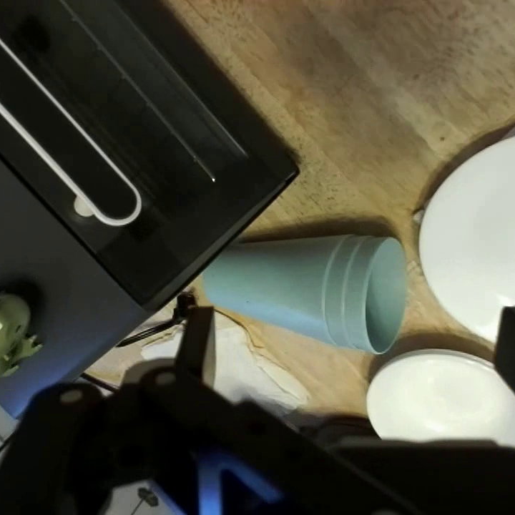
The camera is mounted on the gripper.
Teleop here, how wide is the cups so I can set the jaws in inches? No need to be exact. Format: JSON -> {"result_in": 3}
Along the viewing direction, how far away is the cups in inches? No need to be exact. Format: JSON -> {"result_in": 16}
